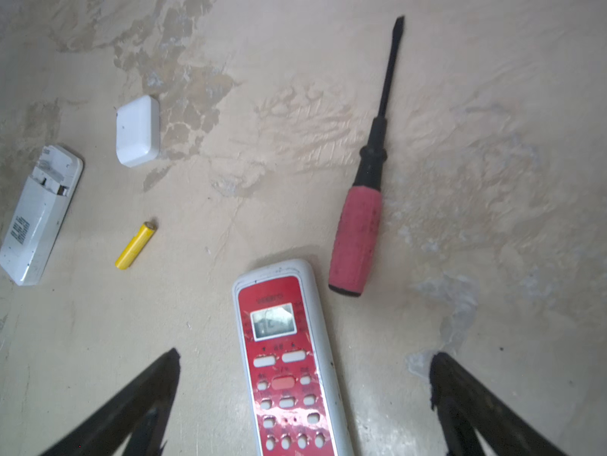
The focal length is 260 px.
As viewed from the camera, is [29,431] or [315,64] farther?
[29,431]

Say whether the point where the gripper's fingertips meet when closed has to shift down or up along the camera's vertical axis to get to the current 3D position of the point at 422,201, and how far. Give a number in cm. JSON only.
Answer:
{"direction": "up", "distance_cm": 6.3}

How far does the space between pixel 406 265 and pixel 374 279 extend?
0.065ft

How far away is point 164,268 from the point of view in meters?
0.21

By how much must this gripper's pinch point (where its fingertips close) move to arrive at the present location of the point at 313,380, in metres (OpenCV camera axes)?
(0.006, 0.029, 0.046)

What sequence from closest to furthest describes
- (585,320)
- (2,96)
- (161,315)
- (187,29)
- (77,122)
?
(585,320), (161,315), (187,29), (77,122), (2,96)

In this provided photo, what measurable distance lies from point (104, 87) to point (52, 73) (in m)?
0.10

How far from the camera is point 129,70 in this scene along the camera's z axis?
0.824ft

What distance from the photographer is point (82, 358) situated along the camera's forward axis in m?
0.23

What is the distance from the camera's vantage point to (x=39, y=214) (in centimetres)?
24.7

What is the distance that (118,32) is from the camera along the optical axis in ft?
0.87

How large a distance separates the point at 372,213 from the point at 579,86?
0.12 meters

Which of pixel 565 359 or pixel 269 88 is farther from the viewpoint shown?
pixel 269 88

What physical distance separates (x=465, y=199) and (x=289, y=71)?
143 millimetres

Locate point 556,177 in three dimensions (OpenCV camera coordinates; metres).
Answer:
(0.125, -0.023, 0.126)

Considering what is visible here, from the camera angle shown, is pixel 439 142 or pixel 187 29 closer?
pixel 439 142

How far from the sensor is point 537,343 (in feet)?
0.40

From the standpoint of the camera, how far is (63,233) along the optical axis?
0.26 metres

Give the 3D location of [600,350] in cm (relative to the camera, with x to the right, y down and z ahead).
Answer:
(13.2, 5.1, 11.4)

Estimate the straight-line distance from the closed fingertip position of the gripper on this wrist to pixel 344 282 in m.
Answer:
0.05

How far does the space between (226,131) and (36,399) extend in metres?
0.29

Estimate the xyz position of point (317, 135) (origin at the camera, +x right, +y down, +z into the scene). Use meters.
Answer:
(0.009, -0.058, 0.173)

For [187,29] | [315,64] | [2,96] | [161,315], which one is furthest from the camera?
[2,96]

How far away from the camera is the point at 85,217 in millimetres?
249

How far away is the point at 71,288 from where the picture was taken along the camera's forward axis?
244mm

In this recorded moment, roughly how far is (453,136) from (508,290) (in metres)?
0.08

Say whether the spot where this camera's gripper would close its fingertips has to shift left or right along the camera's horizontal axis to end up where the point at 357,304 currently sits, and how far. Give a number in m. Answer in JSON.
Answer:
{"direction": "right", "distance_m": 0.032}
